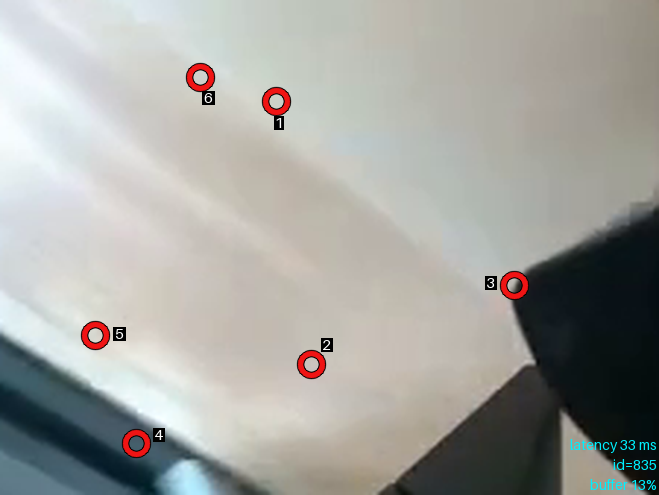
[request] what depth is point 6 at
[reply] 12.8cm
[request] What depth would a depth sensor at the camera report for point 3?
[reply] 13.4cm
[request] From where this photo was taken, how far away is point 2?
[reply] 15.3cm
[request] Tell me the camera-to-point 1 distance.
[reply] 12.7cm
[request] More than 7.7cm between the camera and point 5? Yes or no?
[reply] yes
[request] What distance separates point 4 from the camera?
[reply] 17.2cm
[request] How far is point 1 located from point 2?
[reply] 4.6cm
